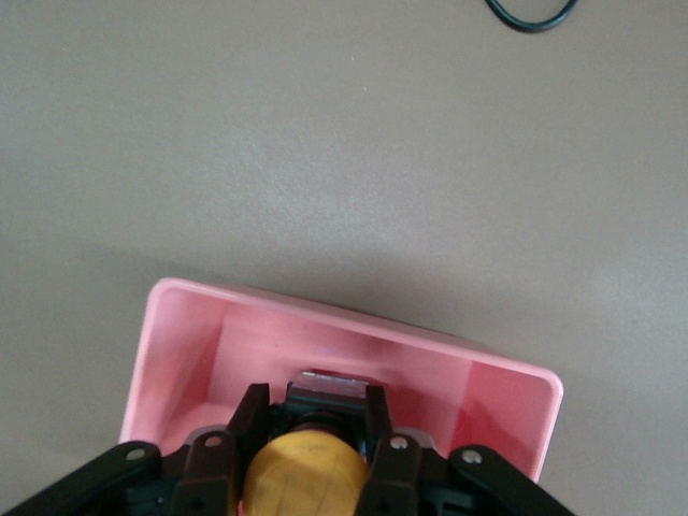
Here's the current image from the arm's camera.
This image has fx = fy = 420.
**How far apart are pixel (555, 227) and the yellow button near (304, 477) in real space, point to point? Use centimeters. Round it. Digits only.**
17

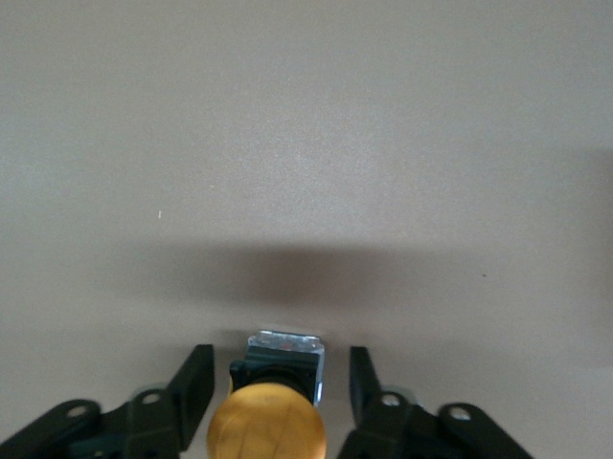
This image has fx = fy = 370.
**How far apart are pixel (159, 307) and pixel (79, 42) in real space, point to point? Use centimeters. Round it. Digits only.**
14

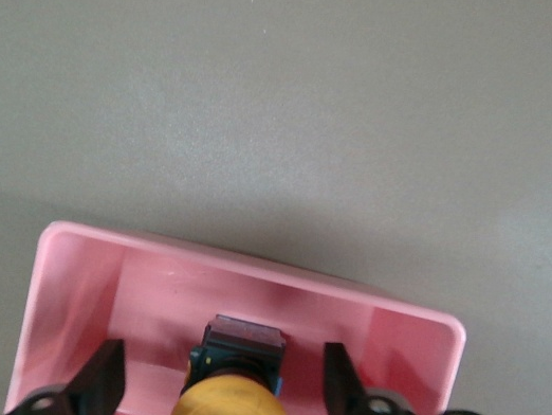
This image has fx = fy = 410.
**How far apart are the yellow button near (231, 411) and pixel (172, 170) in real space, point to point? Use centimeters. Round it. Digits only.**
12

